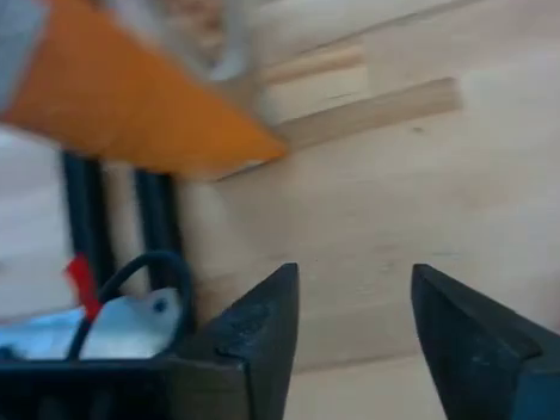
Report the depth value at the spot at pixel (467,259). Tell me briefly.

Maybe 227mm.

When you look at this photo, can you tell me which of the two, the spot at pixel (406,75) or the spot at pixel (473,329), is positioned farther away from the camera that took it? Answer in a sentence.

The more distant is the spot at pixel (406,75).

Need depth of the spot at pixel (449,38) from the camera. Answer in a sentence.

It's about 242mm away.

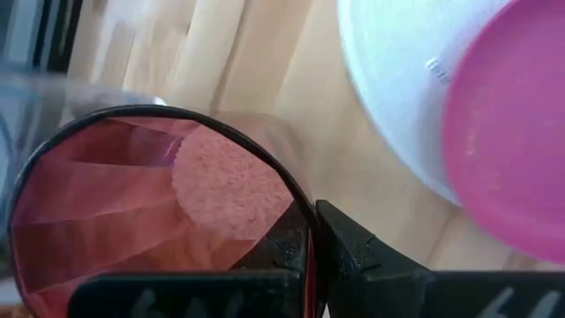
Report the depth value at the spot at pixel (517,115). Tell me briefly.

Maybe 204mm.

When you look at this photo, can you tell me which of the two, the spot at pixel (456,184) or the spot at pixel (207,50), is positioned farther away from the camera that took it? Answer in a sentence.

The more distant is the spot at pixel (207,50).

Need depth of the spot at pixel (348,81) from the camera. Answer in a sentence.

It's about 221mm away.

